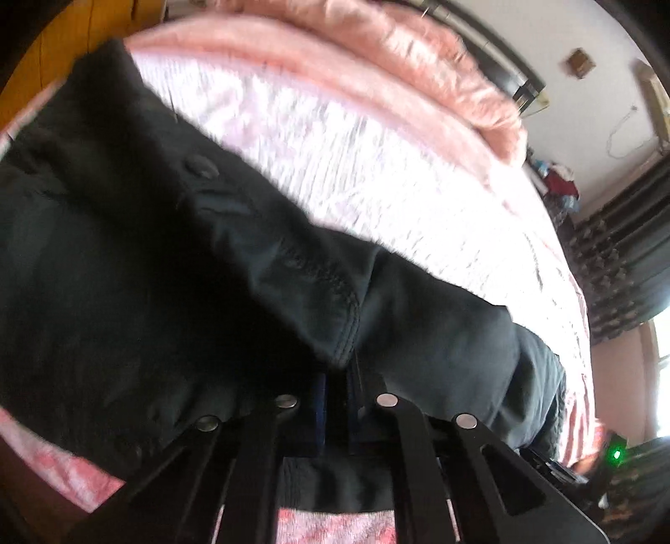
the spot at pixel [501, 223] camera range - 42.8cm
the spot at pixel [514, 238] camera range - 43.3cm
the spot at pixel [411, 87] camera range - 62.3cm
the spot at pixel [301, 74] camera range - 35.8cm
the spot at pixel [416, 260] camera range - 26.5cm
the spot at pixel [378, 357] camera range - 14.4cm
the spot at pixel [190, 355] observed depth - 11.6cm
